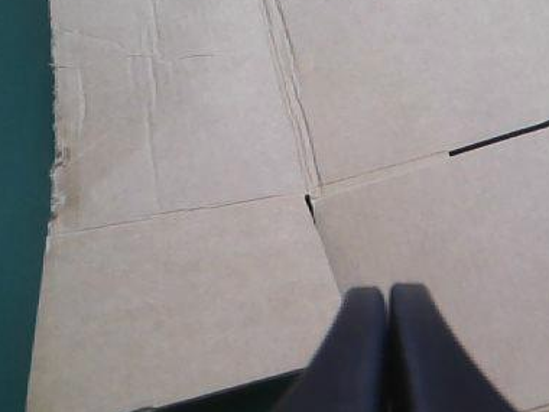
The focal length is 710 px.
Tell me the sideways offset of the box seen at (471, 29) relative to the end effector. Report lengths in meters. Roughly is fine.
0.04 meters right
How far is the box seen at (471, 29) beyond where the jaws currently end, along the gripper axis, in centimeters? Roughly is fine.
23 centimeters
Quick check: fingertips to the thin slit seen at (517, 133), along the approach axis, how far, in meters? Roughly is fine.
0.18 meters
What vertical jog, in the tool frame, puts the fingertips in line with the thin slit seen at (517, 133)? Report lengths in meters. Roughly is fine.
0.03 meters down
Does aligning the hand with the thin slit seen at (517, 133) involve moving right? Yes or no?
yes
